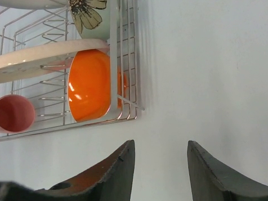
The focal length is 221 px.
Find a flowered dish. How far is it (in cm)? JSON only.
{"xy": [92, 7], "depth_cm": 29.5}
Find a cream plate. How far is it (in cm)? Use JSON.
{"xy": [30, 63], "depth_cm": 23.9}
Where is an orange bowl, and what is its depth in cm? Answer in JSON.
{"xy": [89, 85], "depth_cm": 26.1}
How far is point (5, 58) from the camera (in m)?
0.231
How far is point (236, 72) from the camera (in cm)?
30.9
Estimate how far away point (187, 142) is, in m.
0.329
